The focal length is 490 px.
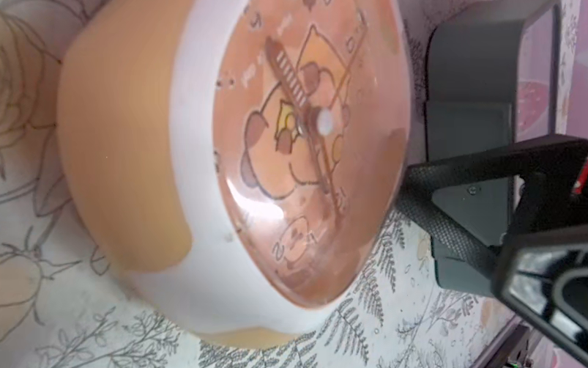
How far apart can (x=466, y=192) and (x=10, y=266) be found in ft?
0.565

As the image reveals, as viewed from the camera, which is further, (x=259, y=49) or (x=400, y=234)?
(x=400, y=234)

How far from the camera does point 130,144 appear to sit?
8.0cm

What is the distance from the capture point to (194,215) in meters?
0.083

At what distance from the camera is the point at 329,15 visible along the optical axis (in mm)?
117

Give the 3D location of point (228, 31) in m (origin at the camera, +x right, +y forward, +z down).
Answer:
(-0.012, 0.085, -0.024)

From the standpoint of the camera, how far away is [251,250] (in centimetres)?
9.3

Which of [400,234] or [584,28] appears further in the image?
[584,28]

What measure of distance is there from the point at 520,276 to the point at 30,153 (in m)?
0.122

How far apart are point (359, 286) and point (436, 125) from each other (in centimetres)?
9.3

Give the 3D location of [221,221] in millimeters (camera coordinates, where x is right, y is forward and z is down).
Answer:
(-13, 85, 6)

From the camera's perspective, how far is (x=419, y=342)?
28.0 centimetres

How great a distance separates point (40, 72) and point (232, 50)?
4.2 cm

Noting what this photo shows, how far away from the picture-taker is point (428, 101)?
0.257 m

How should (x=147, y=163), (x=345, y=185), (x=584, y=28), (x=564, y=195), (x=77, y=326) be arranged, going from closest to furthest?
1. (x=147, y=163)
2. (x=77, y=326)
3. (x=345, y=185)
4. (x=564, y=195)
5. (x=584, y=28)

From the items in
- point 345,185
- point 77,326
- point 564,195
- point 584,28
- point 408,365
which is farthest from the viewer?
point 584,28

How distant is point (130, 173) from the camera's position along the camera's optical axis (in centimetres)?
8.2

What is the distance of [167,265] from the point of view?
0.088 meters

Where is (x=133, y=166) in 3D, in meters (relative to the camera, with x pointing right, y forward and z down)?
(-0.027, 0.081, -0.003)

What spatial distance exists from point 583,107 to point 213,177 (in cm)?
65.0

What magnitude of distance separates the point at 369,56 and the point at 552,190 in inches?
3.74

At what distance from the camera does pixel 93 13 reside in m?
0.106

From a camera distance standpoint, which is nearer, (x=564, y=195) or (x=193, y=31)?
(x=193, y=31)
